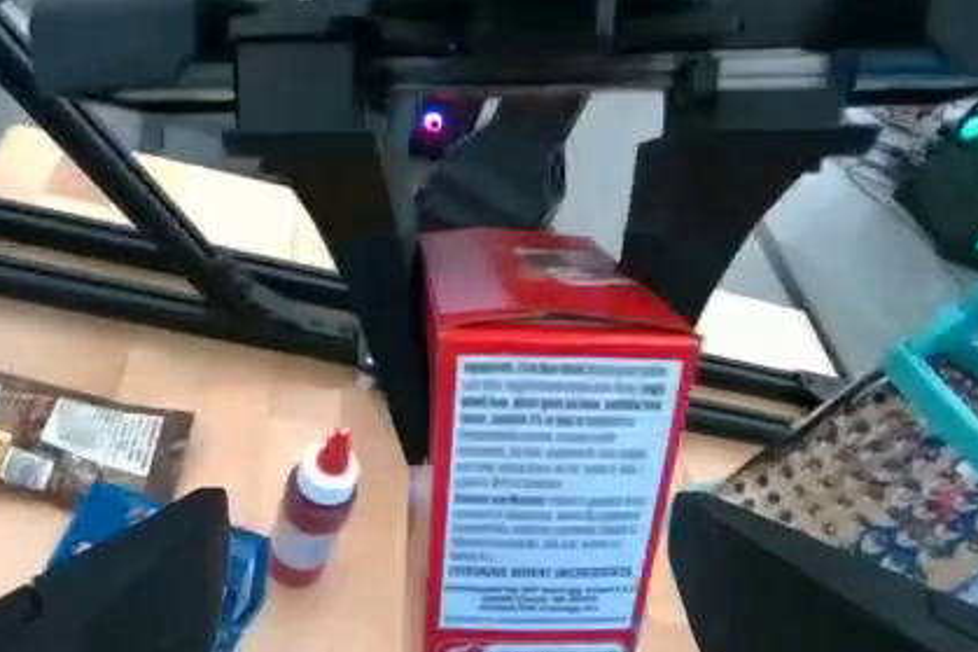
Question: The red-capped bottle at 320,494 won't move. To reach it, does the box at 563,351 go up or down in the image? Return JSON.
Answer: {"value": "down"}

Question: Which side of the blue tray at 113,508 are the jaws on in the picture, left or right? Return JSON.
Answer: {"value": "right"}

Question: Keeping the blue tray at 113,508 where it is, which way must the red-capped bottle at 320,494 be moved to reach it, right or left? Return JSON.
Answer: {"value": "left"}

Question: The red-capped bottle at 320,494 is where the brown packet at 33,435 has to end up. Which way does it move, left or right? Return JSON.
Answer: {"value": "right"}

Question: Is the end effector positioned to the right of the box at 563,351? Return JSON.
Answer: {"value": false}

